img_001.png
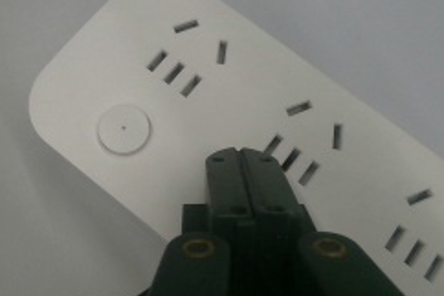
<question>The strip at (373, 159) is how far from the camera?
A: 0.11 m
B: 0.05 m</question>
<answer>A</answer>
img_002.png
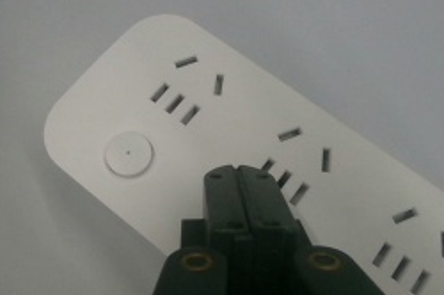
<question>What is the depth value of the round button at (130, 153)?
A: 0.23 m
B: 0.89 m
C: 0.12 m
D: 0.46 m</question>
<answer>C</answer>
